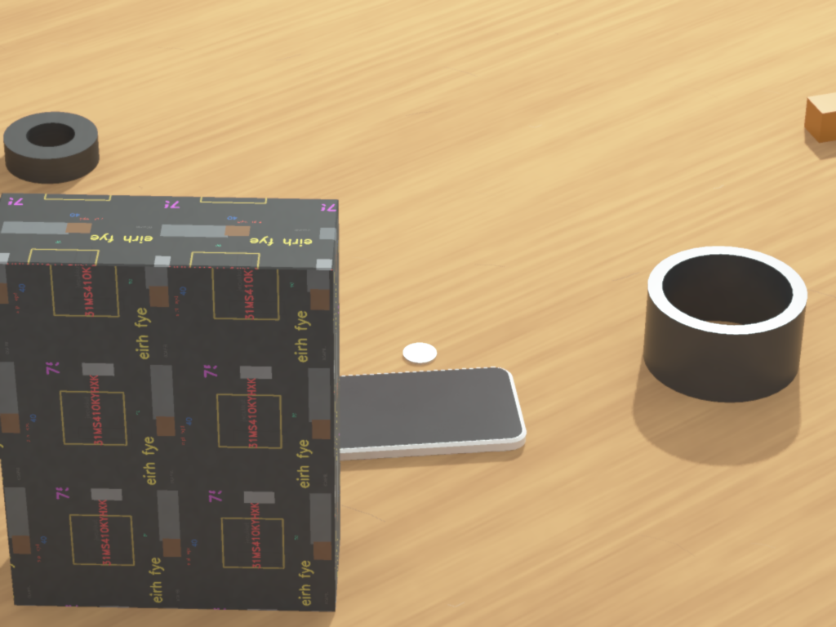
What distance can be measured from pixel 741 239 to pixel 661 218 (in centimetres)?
5.4

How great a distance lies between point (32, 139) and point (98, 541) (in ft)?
1.541

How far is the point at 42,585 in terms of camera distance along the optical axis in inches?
52.80

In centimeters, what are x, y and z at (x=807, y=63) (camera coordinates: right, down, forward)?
(27.4, -17.6, 184.6)

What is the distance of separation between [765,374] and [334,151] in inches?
14.75

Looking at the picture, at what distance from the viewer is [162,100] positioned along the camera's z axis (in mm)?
1790

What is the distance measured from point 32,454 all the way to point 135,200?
5.35 inches

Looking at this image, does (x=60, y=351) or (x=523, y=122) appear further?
(x=523, y=122)

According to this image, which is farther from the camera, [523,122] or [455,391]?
[523,122]

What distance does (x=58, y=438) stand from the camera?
128.8 cm

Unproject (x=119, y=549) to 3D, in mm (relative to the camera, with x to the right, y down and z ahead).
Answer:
(-151, 119, 1327)

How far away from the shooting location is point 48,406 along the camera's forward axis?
127.8cm

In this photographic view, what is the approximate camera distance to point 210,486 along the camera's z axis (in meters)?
1.304

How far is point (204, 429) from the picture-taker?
128.4 cm

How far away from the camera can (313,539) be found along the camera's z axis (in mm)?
1321

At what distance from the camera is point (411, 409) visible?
4.864 ft

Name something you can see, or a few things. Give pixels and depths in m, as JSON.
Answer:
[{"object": "box", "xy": [171, 401], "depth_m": 1.275}]

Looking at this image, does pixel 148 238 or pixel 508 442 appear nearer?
pixel 148 238
